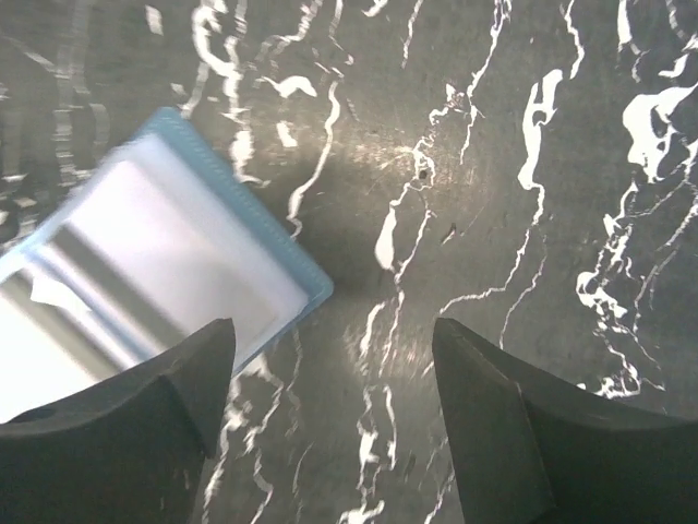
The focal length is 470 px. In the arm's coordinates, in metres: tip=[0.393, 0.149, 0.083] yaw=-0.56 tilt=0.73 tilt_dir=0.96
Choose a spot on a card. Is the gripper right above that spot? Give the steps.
Card: at (170, 251)
Going straight down, the gripper lands at: (325, 287)
Error right in the image ~ -0.064 m
Error up in the image ~ 0.019 m
Image right, in the arm's axes = (cos(yaw), sin(yaw)) = (cos(-0.56), sin(-0.56)) = (0.847, -0.531)
Image up, in the arm's axes = (-sin(yaw), cos(yaw)) = (0.531, 0.847)
Move = error right * image right + error up * image up = -0.064 * (0.847, -0.531) + 0.019 * (0.531, 0.847) = (-0.044, 0.050) m
New position = tip + move = (0.393, 0.149) + (-0.044, 0.050) = (0.349, 0.199) m
Length of the move = sqrt((-0.044)**2 + 0.050**2) = 0.067 m
Lined up (within 0.02 m)? 0.067 >= 0.02, so no
